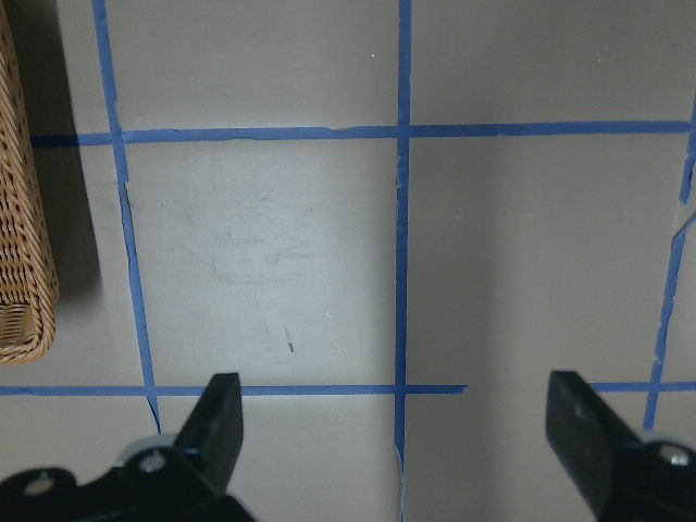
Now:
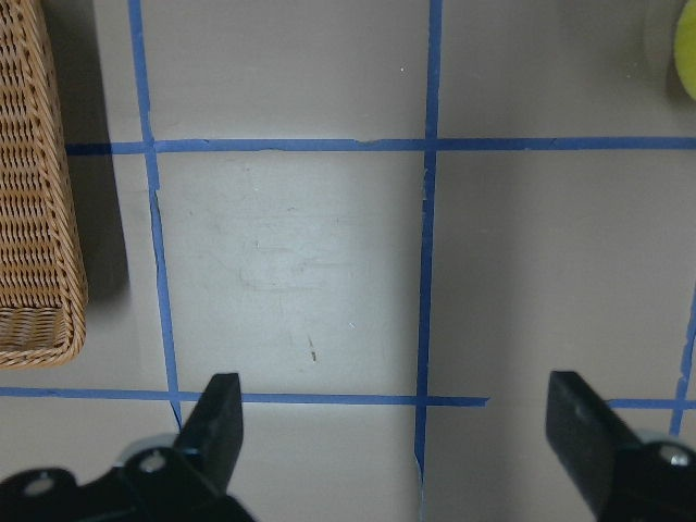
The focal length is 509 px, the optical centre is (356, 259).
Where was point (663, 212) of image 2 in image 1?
[636, 196]
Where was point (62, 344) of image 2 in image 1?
[31, 340]
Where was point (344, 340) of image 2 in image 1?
[321, 331]
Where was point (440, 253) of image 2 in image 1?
[416, 241]
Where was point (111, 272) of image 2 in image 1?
[82, 267]
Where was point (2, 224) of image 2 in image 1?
out of view
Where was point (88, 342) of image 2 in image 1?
[59, 338]
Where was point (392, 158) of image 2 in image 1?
[364, 145]
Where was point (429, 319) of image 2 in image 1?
[405, 307]
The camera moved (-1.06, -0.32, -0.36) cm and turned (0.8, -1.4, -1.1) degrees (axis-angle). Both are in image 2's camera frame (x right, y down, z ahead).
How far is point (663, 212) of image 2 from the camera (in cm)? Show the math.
Match in image 1: (636, 196)
Lens distortion: small
Without the rotation = (636, 196) rotated by (-0.8, 1.4, 1.1) degrees = (653, 208)
Shift in x = 653 - 663 = -10 px
Pixels from centre = 653 - 356 = 297 px
Depth = (focal length * move right - pixels from centre * move ahead) / shift = (509 * (-1.06) - 297 * (-0.36)) / (-10) = (-539.54 - (-106.92)) / (-10) = -432.62 / (-10) = 43.3 cm
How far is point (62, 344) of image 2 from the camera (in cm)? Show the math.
Match in image 1: (31, 340)
Lens distortion: small
Without the rotation = (31, 340) rotated by (-0.8, 1.4, 1.1) degrees = (46, 340)
Shift in x = 46 - 62 = -16 px
Pixels from centre = 46 - 356 = -310 px
Depth = (focal length * move right - pixels from centre * move ahead) / shift = (509 * (-1.06) - (-310) * (-0.36)) / (-16) = (-539.54 - 111.6) / (-16) = -651.14 / (-16) = 40.7 cm
